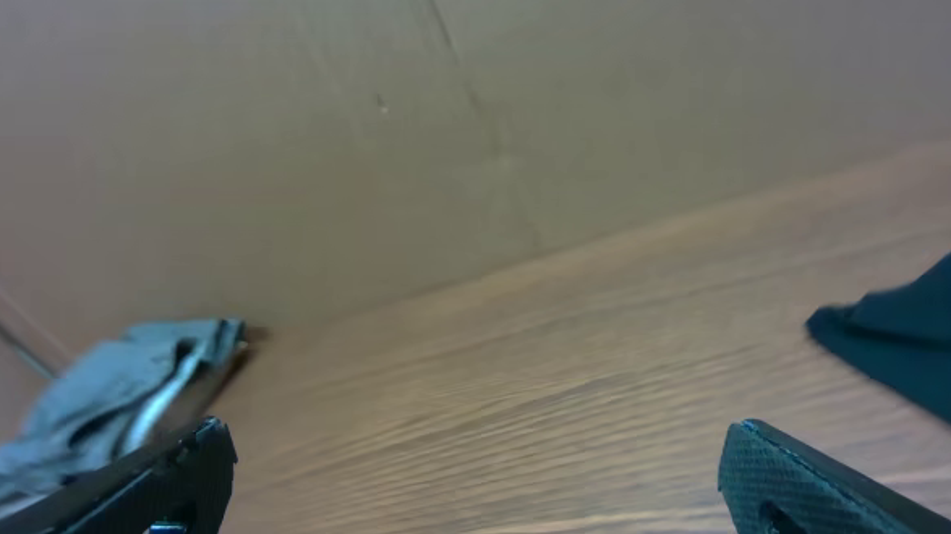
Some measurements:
the black garment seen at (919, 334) z-depth:
309 millimeters
side offset from the fingertips to the black garment:
262 millimeters right
